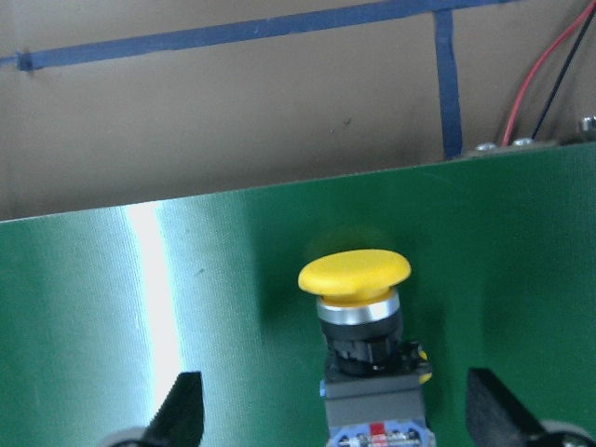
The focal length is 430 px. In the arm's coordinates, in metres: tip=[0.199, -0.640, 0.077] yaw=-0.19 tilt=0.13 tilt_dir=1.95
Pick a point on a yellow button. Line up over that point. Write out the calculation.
Yellow button: pixel (358, 277)
Where the gripper would land: (331, 379)
Offset right in the image: about 0.010 m
Offset up in the image: about 0.039 m
Image right, in the arm's axes = (cos(yaw), sin(yaw)) = (cos(-0.19), sin(-0.19)) = (0.982, -0.189)
Image up, in the arm's axes = (-sin(yaw), cos(yaw)) = (0.189, 0.982)
Move = offset right * image right + offset up * image up = 0.010 * (0.982, -0.189) + 0.039 * (0.189, 0.982) = (0.017, 0.036) m
Goal = tip + move = (0.199, -0.640) + (0.017, 0.036) = (0.216, -0.604) m
Length of the move = sqrt(0.017^2 + 0.036^2) = 0.040 m
Lined up before the move (within 0.02 m)? 0.040 >= 0.02, so no
